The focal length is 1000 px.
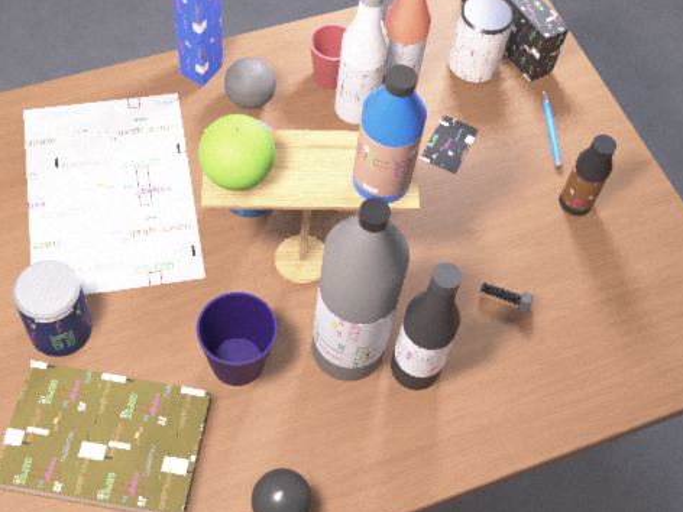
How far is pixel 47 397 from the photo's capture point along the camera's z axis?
3.731 feet

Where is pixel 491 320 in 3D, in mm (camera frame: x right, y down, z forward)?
(186, 80, 1258)

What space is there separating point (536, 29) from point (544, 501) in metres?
0.92

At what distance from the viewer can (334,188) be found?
108.6 centimetres

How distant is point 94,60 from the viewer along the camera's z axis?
2321 millimetres

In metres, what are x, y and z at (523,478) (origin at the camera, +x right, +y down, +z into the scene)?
(0.339, 0.414, 1.905)

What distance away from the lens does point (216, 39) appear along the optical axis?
53.62 inches

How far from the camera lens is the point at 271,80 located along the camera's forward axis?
4.431 ft

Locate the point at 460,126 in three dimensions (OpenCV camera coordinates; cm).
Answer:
(16.7, -18.2, 140.5)

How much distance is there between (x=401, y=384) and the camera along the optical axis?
1.20m

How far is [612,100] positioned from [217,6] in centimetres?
58.2

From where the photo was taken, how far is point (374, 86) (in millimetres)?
1330

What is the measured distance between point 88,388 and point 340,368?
28.8 centimetres

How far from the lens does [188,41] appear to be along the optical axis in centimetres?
133.8

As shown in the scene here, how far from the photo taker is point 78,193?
1303 mm
